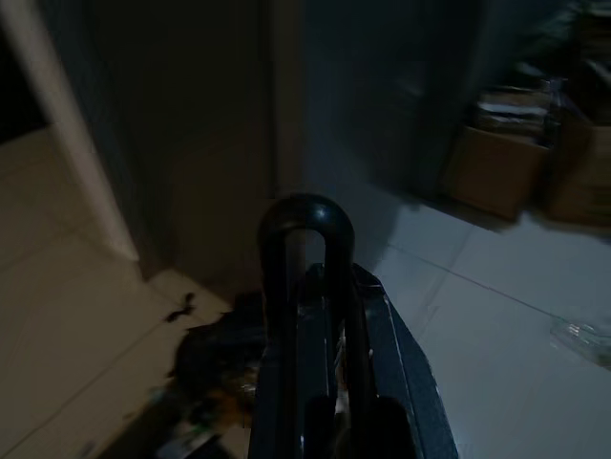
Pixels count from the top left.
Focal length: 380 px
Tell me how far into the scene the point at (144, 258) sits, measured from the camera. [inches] 41.8 in
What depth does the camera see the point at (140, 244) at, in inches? 40.7 in
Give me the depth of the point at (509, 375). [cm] 90.1 cm
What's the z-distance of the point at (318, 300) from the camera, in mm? 85 mm
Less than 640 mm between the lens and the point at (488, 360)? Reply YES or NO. NO
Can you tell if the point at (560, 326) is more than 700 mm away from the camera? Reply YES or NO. YES
